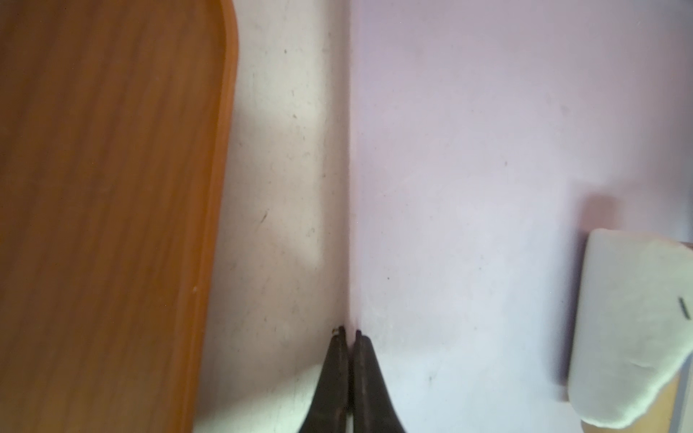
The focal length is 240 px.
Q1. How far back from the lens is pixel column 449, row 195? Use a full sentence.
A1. The distance between the lens and pixel column 449, row 195 is 101 mm.

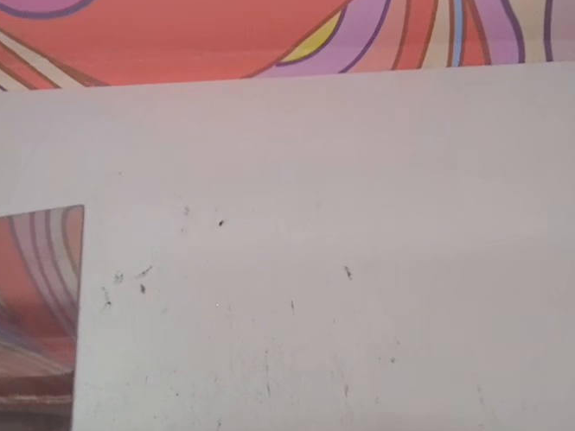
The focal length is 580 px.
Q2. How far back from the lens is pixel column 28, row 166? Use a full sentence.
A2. The distance between the lens and pixel column 28, row 166 is 351 mm.

